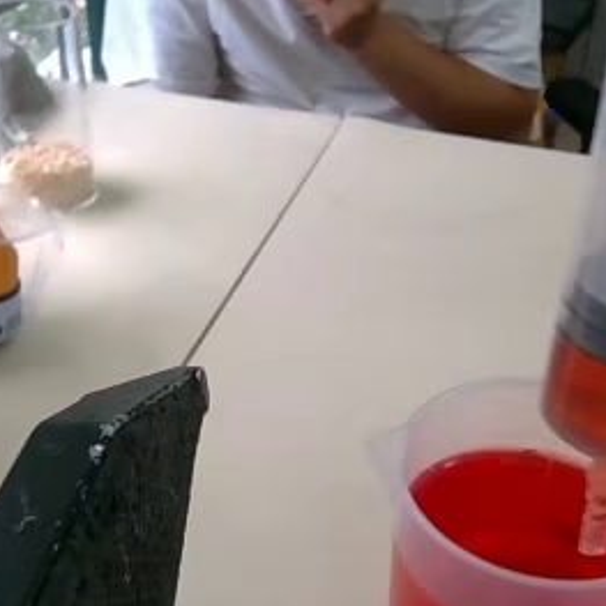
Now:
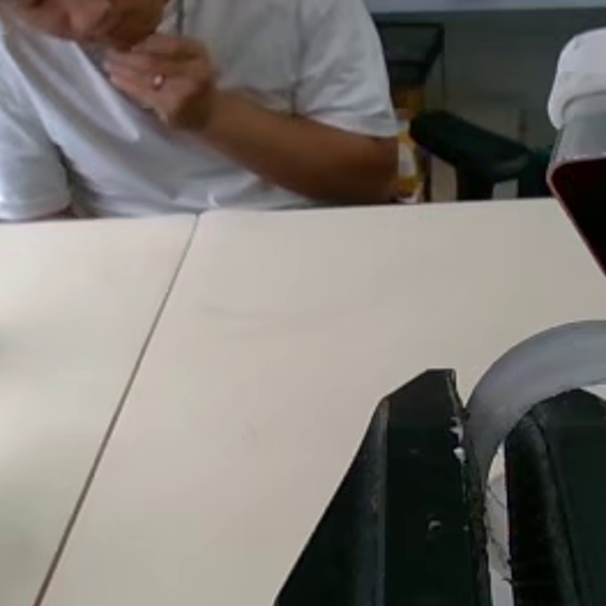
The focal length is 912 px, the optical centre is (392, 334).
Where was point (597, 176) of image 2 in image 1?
moved
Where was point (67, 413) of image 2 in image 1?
[203, 260]
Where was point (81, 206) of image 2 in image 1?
[225, 97]
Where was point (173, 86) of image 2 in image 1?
[344, 2]
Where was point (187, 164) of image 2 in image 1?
[334, 76]
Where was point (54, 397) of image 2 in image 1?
[192, 245]
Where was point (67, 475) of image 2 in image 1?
[197, 310]
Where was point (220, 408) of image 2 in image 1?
[338, 284]
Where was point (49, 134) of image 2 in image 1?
[211, 23]
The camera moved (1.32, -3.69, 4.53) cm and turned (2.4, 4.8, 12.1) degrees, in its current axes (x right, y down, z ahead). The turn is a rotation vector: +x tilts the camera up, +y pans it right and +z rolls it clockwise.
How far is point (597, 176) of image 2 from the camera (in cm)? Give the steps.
In image 1: it moved, so can't triangulate
Depth ≈ 15.0 cm
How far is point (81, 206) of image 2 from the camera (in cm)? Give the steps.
In image 1: (225, 97)
Lens distortion: small
Corrected for the turn = (225, 97) rotated by (-2.4, -4.8, -12.1) degrees = (104, 181)
Disparity in y = 181 - 206 = -25 px
Pixels from centre = 181 - 334 = -153 px
Depth = (focal length * move down - pixels from centre * move ahead) / disparity = (912 * (-3.69) - (-153) * 4.53) / (-25) = (-3365.28 - (-693.09)) / (-25) = -2672.19 / (-25) = 106.9 cm
